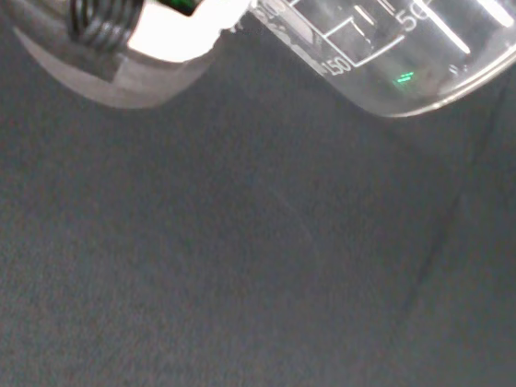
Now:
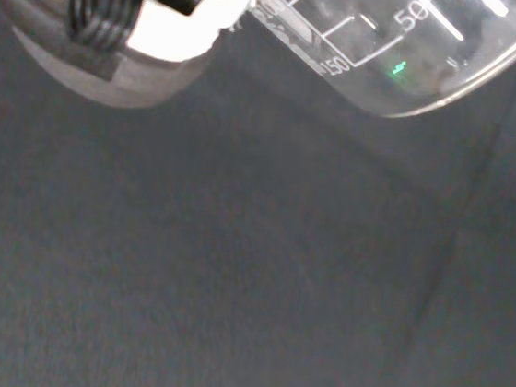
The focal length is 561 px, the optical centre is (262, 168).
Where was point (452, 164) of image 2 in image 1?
[457, 128]
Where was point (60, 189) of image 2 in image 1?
[65, 162]
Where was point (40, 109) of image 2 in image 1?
[41, 79]
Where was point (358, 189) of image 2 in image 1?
[365, 155]
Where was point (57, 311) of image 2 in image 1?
[67, 285]
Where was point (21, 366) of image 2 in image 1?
[34, 339]
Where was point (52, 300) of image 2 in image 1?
[61, 274]
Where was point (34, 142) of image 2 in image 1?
[37, 114]
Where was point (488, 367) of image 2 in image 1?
[485, 324]
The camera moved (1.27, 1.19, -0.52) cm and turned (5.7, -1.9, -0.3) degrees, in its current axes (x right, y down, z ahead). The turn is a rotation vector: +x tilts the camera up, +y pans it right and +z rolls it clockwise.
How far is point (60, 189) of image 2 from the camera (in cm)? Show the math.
In image 1: (65, 162)
Lens distortion: small
With the camera's turn undone = (65, 162) rotated by (-5.7, 1.9, 0.3) degrees = (85, 217)
Disparity in y = 217 − 189 = 28 px
Pixels from centre = 217 − 168 = 49 px
Depth = (focal length × move down − pixels from centre × move ahead) / disparity = (561 × 1.19 − 49 × (-0.52)) / 28 = (667.59 − (-25.48)) / 28 = 693.07 / 28 = 24.8 cm
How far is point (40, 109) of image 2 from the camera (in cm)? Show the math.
In image 1: (41, 79)
Lens distortion: small
With the camera's turn undone = (41, 79) rotated by (-5.7, 1.9, 0.3) degrees = (65, 135)
Disparity in y = 135 − 109 = 26 px
Pixels from centre = 135 − 168 = -33 px
Depth = (focal length × move down − pixels from centre × move ahead) / disparity = (561 × 1.19 − (-33) × (-0.52)) / 26 = (667.59 − 17.16) / 26 = 650.43 / 26 = 25.0 cm
